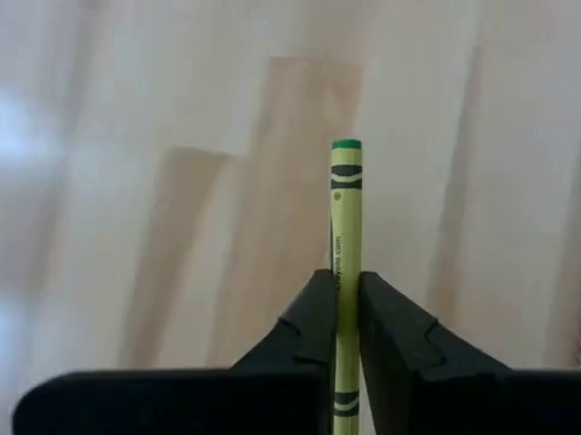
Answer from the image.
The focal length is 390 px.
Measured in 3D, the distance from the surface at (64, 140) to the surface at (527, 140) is 215 mm.
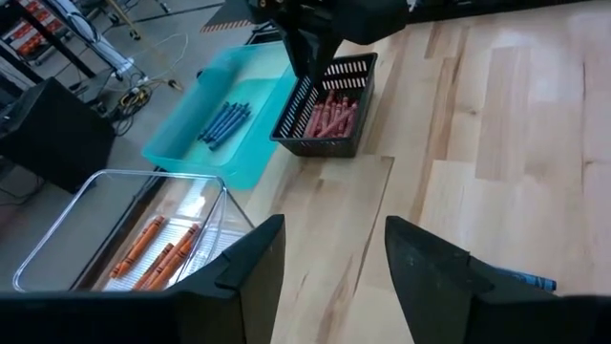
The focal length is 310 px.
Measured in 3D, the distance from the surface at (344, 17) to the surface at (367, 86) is 158 mm.
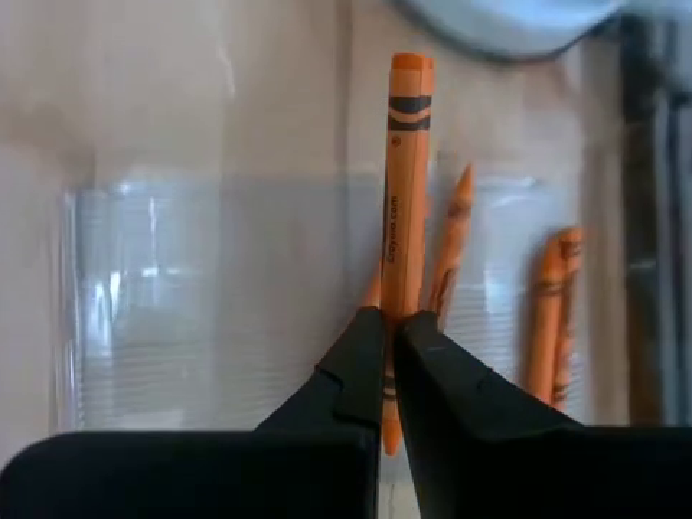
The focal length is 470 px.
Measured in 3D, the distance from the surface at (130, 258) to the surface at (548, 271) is 166 mm.
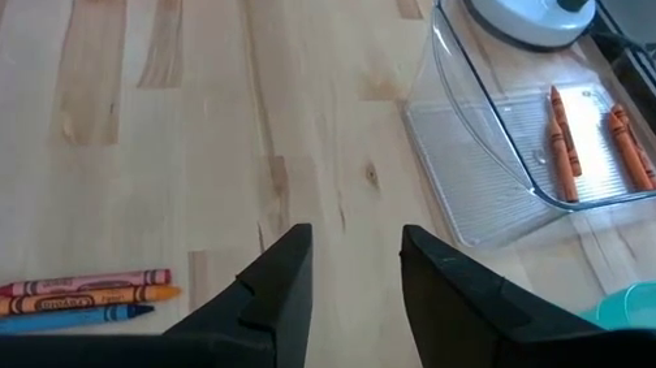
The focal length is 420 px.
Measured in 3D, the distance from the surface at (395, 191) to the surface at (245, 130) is 116 mm.
